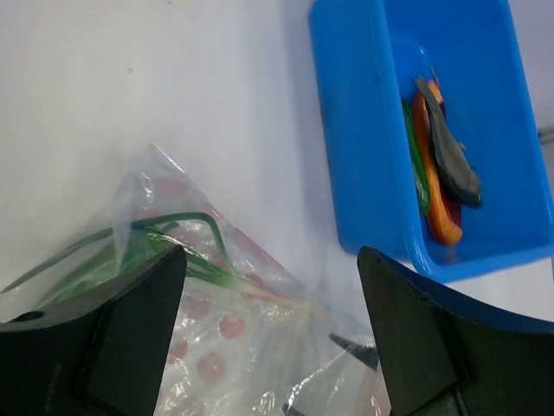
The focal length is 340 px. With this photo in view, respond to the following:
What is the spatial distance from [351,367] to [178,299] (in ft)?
1.004

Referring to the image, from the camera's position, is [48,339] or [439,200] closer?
[48,339]

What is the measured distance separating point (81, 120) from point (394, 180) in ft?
0.883

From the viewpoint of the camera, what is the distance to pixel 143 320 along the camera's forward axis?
0.329 ft

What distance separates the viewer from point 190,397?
28.3cm

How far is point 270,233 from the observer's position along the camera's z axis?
35.5 centimetres

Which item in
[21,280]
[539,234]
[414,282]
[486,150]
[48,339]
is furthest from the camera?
[486,150]

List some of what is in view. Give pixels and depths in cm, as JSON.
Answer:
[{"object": "orange slice", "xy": [441, 221], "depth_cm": 46.7}]

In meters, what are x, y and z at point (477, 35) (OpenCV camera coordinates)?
(0.300, -0.265, 0.503)

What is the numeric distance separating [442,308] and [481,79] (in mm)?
545

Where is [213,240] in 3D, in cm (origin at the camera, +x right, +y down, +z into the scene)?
(-6.1, 2.8, 31.9)

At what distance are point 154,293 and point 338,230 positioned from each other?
1.024 ft

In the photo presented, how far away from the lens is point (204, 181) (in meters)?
0.325

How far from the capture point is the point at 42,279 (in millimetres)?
243

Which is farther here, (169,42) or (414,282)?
(169,42)

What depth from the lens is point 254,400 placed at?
1.028 ft

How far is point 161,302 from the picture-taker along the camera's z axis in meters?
0.116

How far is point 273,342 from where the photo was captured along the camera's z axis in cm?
33.4
